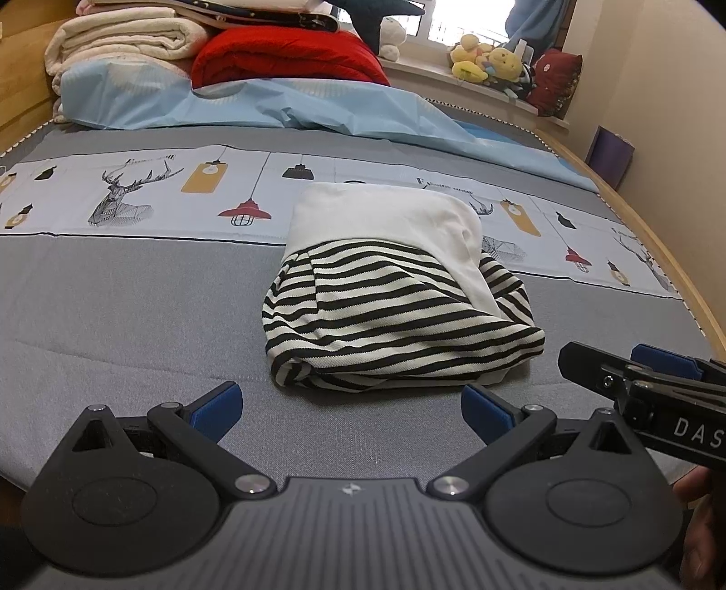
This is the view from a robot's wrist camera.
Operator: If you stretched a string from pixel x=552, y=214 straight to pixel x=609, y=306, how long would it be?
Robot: 29.9 centimetres
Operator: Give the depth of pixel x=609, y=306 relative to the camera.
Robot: 47.5 centimetres
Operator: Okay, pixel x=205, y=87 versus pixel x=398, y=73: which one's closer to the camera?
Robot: Pixel x=205, y=87
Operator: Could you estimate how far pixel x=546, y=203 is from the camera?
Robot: 71.7 centimetres
